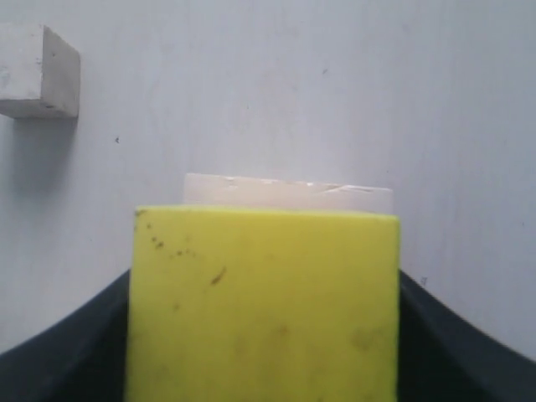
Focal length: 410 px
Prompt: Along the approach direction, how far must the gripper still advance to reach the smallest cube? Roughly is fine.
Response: 113 millimetres.

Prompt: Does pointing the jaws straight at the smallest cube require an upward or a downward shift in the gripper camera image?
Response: Up.

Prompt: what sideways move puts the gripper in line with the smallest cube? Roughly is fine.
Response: Left by 114 millimetres.

